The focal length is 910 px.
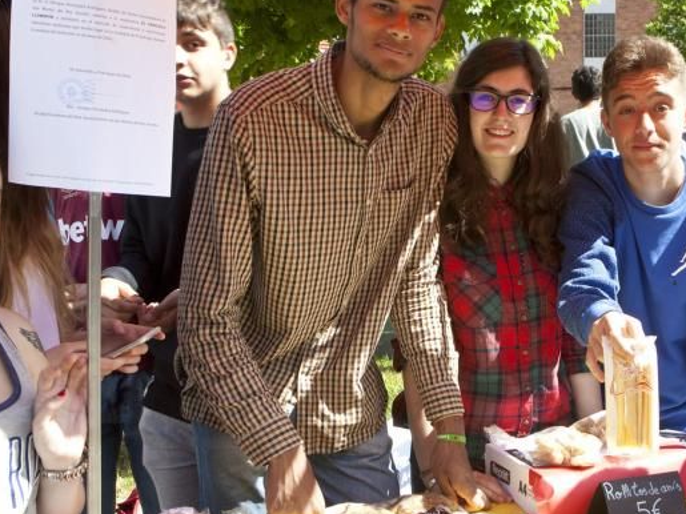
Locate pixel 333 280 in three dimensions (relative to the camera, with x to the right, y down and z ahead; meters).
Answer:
(-0.02, 0.05, 2.02)

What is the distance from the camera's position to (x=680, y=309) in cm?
211

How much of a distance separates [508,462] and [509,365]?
32cm

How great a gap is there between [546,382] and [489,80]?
75 cm

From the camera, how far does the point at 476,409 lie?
218cm

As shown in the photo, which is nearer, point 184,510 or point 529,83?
point 184,510

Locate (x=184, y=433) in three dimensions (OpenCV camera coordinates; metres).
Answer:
(-0.40, 0.45, 2.40)

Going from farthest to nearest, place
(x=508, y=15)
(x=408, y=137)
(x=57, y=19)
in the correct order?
(x=508, y=15), (x=408, y=137), (x=57, y=19)

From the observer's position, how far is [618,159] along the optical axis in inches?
87.1

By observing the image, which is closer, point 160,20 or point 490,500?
point 160,20

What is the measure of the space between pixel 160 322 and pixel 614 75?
1203mm

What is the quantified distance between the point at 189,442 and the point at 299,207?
785 millimetres

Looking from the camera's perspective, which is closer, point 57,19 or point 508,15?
point 57,19

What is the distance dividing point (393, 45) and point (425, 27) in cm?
9

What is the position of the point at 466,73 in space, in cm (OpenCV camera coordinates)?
(30, -44, 218)

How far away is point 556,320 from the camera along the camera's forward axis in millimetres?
2181

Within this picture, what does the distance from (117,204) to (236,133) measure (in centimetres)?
98

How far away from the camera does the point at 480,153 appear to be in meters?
2.15

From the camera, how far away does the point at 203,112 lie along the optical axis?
2.72m

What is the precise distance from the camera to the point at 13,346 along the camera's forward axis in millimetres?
1432

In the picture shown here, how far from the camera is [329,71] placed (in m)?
2.01

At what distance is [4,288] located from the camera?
5.12 feet

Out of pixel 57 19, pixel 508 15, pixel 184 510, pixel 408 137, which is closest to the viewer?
pixel 57 19
